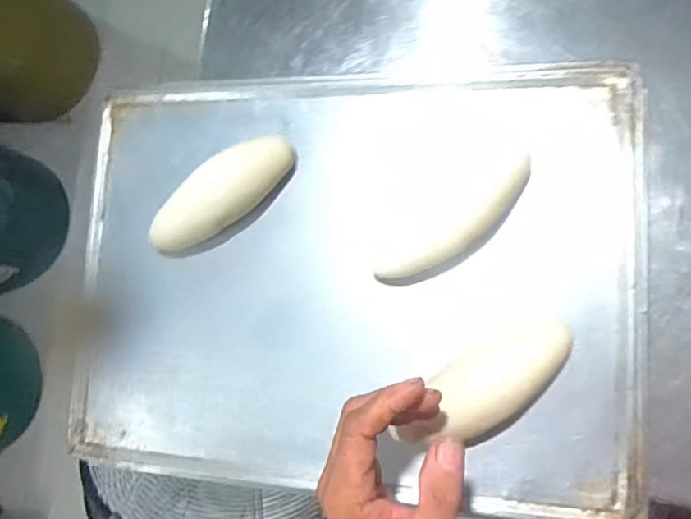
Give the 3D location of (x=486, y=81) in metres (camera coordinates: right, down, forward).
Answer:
(0.112, -0.141, 0.416)

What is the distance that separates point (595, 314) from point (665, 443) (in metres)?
0.10

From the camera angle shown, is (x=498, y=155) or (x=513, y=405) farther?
(x=498, y=155)

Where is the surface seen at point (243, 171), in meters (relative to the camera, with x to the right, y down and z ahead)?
(-0.085, -0.074, 0.438)

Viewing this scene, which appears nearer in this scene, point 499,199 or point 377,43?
point 499,199

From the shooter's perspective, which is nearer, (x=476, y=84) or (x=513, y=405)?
(x=513, y=405)

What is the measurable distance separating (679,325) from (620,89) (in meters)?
0.18

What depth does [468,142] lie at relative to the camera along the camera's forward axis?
41.0 cm

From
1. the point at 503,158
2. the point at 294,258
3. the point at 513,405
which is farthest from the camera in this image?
the point at 294,258

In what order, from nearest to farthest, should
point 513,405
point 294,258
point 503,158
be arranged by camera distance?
point 513,405 → point 503,158 → point 294,258

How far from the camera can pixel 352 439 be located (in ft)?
0.93

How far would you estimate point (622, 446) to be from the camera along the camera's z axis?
1.206ft

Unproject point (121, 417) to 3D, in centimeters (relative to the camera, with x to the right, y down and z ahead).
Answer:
(-19.5, 13.7, 45.6)

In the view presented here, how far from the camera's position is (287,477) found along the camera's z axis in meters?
0.43

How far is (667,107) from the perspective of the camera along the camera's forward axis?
0.40 meters

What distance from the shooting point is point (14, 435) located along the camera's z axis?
1419 millimetres

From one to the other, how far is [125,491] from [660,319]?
0.74 m

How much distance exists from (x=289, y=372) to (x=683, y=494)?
30.3 centimetres

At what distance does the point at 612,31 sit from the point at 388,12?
7.22 inches

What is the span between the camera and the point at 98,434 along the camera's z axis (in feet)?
1.49

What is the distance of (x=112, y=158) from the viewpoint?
48.6 centimetres

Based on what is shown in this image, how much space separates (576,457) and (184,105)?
16.96 inches

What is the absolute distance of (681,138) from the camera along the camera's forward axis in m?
0.40
